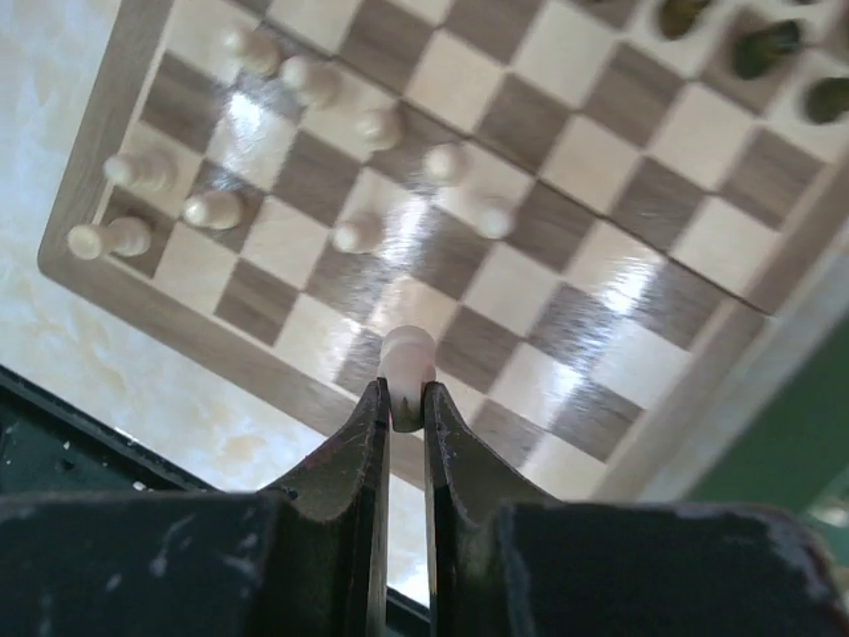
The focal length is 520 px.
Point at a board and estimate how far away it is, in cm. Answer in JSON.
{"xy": [673, 191], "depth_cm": 20.0}
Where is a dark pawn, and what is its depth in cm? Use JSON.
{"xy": [759, 49], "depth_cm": 17.2}
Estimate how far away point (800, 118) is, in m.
0.191
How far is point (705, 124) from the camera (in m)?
0.194
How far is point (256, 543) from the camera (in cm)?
3.2
